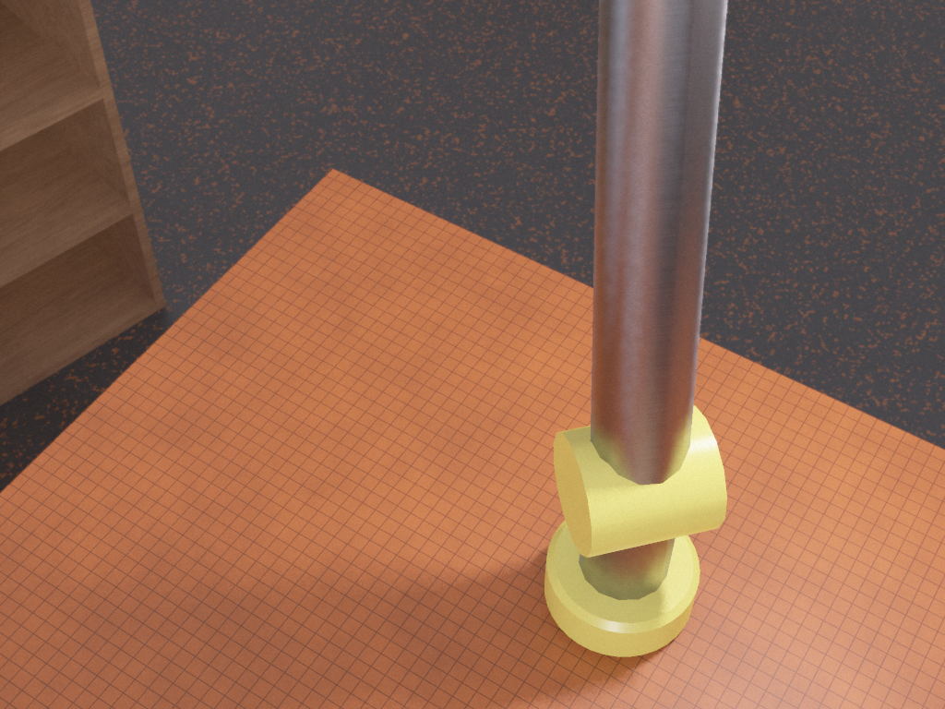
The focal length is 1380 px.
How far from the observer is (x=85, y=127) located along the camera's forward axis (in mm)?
1696

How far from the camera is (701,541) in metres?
0.816

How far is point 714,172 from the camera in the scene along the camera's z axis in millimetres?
2057

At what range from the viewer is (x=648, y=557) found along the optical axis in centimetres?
71.8

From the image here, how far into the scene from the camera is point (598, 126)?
56.6 cm

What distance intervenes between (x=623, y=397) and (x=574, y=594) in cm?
15.9

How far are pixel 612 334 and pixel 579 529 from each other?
125mm

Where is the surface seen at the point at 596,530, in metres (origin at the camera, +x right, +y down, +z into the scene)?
(0.060, 0.086, 0.673)

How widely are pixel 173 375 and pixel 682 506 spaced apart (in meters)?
0.371

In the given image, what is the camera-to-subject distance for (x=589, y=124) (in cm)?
212.4

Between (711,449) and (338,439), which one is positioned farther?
(338,439)

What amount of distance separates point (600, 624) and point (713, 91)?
319 millimetres

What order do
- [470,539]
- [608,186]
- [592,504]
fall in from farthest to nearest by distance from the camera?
[470,539] > [592,504] > [608,186]

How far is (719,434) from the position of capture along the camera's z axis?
2.840 ft

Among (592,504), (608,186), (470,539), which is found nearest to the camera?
(608,186)

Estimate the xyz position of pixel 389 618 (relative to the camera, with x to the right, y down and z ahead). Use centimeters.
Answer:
(-4.7, 15.0, 78.2)

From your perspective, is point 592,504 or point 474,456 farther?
point 474,456

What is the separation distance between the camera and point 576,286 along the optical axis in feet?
3.099

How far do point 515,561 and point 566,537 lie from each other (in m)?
0.045

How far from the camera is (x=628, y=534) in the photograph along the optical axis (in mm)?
681

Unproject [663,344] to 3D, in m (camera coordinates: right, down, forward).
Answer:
(0.085, -0.004, 0.617)

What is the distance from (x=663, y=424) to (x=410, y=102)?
1575mm

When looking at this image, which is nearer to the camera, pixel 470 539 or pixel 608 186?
pixel 608 186
